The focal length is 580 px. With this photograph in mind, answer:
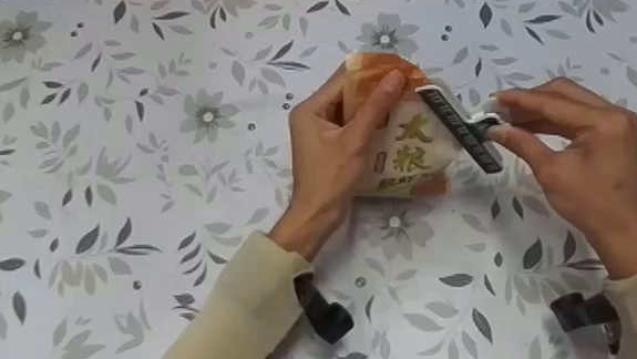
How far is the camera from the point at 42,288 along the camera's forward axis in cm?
51.6

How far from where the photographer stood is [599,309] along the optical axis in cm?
44.7

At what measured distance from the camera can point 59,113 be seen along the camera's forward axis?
61.2cm

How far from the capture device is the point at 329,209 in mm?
459

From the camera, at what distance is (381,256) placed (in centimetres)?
54.8

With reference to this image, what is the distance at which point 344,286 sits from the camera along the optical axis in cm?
53.2

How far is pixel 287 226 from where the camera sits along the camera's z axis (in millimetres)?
451

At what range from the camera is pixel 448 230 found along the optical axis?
0.566 meters

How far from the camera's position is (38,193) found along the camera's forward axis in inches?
22.20
